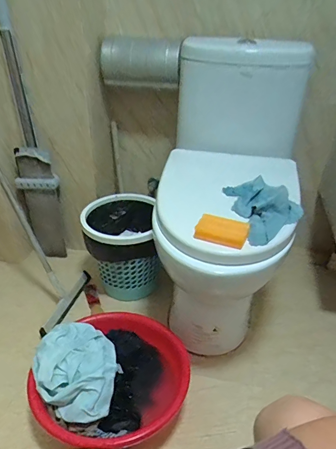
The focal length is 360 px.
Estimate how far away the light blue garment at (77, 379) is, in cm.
82.3
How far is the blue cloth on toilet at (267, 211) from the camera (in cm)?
82.0
